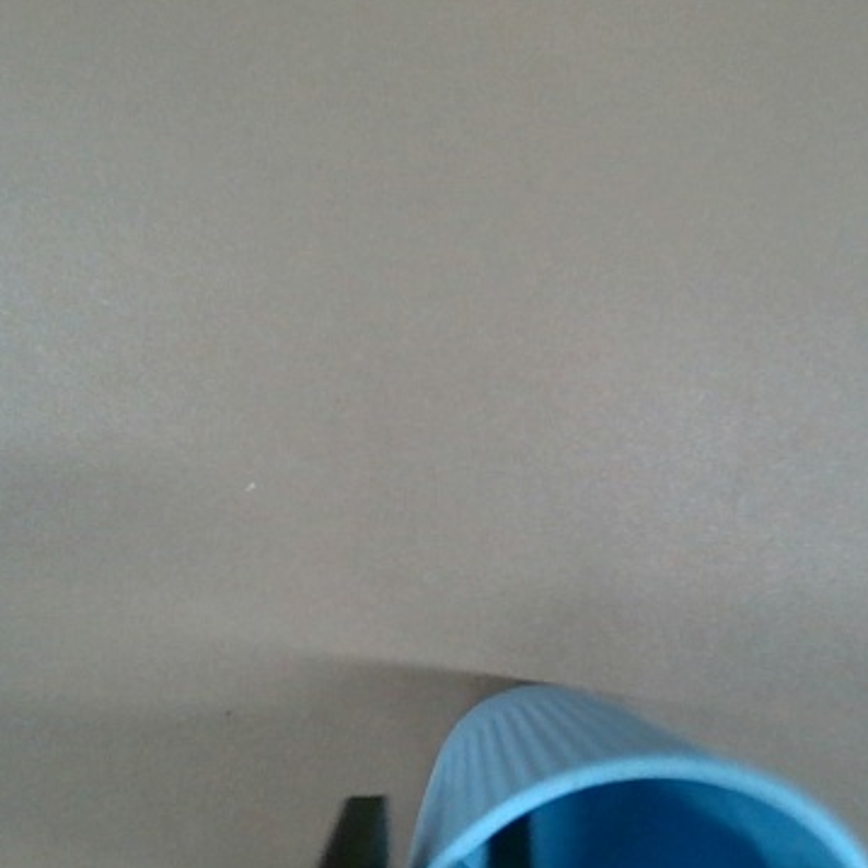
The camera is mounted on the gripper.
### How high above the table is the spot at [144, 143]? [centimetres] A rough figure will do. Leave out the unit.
0

